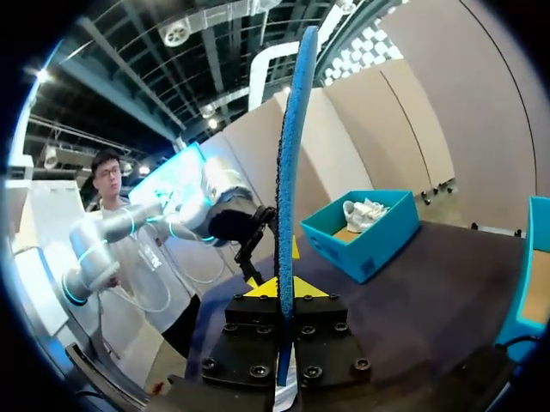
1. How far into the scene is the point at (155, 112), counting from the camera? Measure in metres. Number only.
4.04
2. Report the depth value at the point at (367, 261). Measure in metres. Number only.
0.44
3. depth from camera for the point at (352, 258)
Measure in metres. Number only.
0.43
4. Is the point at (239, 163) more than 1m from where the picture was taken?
Yes
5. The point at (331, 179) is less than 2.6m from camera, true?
Yes
